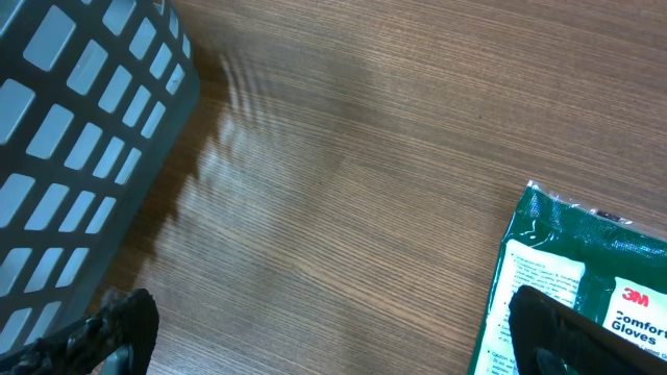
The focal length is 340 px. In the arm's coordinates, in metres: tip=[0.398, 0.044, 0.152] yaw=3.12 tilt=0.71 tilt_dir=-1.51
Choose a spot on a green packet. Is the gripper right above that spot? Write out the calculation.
Green packet: at (577, 253)
Where the gripper would land: (347, 288)
Gap right in the image ≈ 0.162 m
Gap up in the image ≈ 0.024 m
Image right, in the arm's axes = (cos(yaw), sin(yaw)) = (cos(3.12), sin(3.12)) = (-1.000, 0.022)
Image up, in the arm's axes = (-sin(yaw), cos(yaw)) = (-0.022, -1.000)
Move = gap right * image right + gap up * image up = 0.162 * (-1.000, 0.022) + 0.024 * (-0.022, -1.000) = (-0.163, -0.020) m
Goal = tip + move = (0.398, 0.044) + (-0.163, -0.020) = (0.235, 0.024) m
Length of the move = sqrt((-0.163)^2 + (-0.020)^2) = 0.164 m
Lined up (within 0.02 m)? 0.164 >= 0.02, so no
